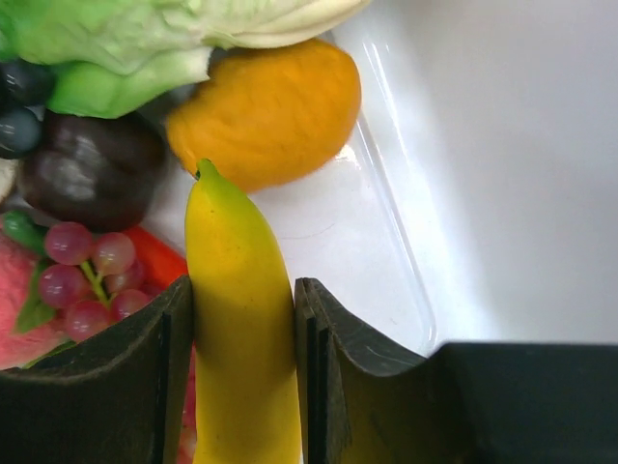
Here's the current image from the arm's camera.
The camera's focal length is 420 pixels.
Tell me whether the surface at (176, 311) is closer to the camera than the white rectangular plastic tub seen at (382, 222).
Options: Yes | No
Yes
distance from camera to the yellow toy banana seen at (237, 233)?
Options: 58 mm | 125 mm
125 mm
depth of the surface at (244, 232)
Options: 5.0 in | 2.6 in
5.0 in
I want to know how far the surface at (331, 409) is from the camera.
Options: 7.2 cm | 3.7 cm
7.2 cm
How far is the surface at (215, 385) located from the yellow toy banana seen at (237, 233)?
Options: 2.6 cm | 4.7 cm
4.7 cm
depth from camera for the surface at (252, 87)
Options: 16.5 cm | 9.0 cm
16.5 cm
